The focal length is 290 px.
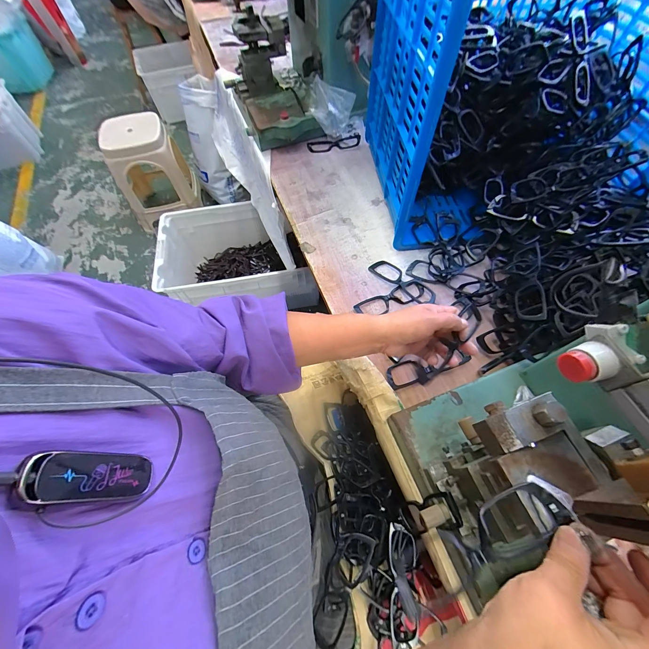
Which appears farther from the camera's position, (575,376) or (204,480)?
(204,480)

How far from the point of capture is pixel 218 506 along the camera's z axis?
202mm

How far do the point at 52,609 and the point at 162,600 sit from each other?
60mm

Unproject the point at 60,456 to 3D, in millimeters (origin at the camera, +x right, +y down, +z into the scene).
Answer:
(-139, 69, 151)

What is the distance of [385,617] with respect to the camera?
0.411 m

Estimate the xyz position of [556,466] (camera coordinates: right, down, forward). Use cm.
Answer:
(19.4, 11.9, 24.0)

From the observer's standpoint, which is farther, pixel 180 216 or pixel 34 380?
pixel 180 216

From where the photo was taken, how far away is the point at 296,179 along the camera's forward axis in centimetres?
70.5

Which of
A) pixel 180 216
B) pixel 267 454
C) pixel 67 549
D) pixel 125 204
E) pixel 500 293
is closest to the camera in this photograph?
pixel 67 549

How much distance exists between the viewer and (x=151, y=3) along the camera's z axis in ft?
5.517

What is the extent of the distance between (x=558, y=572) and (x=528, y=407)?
114 mm

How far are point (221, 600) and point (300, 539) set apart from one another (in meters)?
0.074

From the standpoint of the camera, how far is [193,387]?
9.56 inches

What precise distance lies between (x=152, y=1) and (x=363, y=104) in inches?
75.52

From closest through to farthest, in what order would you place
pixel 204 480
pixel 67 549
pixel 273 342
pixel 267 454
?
pixel 67 549 → pixel 204 480 → pixel 267 454 → pixel 273 342

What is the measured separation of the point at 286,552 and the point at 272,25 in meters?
1.044

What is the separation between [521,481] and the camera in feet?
0.766

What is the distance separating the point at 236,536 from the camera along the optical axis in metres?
0.211

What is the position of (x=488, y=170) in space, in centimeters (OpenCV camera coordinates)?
(33.8, -31.6, 59.0)

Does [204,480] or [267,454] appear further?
[267,454]

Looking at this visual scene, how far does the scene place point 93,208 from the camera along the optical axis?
1.727 metres

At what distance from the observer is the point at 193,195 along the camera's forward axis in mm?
1607

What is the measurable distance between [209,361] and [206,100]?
1439mm
